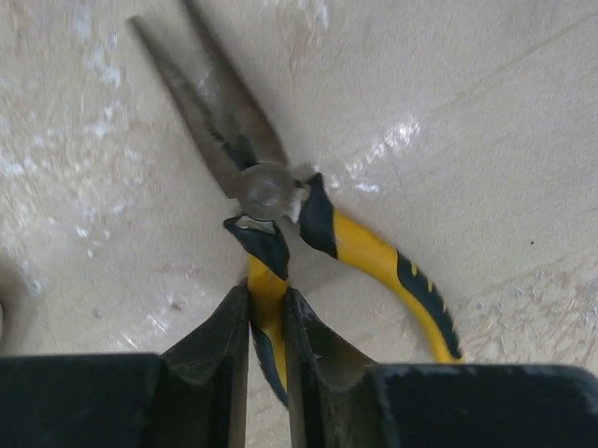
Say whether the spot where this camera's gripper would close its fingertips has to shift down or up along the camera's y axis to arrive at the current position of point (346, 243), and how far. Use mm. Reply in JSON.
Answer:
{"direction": "up", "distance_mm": 22}

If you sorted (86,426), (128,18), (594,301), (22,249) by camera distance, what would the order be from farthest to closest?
(594,301), (22,249), (128,18), (86,426)

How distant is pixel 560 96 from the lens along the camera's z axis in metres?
0.138

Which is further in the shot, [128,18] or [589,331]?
[589,331]

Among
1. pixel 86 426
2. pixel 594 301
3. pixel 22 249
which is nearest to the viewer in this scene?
pixel 86 426

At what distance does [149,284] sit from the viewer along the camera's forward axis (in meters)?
0.144

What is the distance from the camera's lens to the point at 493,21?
0.126 metres

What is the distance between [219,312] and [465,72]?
106mm

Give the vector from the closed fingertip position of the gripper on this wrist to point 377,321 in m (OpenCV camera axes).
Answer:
(0.043, 0.011, 0.018)

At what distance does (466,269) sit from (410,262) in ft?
0.078

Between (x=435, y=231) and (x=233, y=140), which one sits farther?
(x=435, y=231)

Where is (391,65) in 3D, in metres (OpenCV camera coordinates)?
(0.028, -0.048, 0.126)

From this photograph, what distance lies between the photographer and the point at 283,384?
0.524ft

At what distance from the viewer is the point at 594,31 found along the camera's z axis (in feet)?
0.430

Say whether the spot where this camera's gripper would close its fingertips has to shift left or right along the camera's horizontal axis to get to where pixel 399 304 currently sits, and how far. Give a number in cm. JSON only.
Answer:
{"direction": "right", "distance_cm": 5.1}

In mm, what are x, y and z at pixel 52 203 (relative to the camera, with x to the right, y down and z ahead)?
(-81, -7, 128)

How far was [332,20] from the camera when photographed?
119 millimetres

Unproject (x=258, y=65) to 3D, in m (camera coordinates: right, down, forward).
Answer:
(-0.012, -0.047, 0.121)

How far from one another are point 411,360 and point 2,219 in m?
0.165

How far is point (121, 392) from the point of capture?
0.031 m

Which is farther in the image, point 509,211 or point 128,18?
point 509,211

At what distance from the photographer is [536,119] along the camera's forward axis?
140 millimetres

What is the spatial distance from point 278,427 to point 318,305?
0.066 metres

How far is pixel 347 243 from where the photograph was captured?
14.2 cm

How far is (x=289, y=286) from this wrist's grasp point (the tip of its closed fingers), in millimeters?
10

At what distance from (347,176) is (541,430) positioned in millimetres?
112

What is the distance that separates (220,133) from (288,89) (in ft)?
0.082
